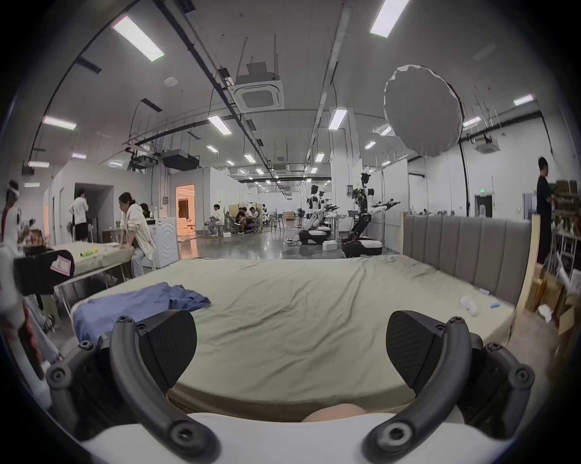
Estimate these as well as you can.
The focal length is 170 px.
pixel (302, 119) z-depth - 6.78 metres
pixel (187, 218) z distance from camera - 7.46 metres
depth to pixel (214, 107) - 4.85 metres
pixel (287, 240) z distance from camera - 4.82 metres
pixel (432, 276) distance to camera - 0.77 metres
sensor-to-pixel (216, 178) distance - 7.47 metres
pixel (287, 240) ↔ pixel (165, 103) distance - 6.80 metres
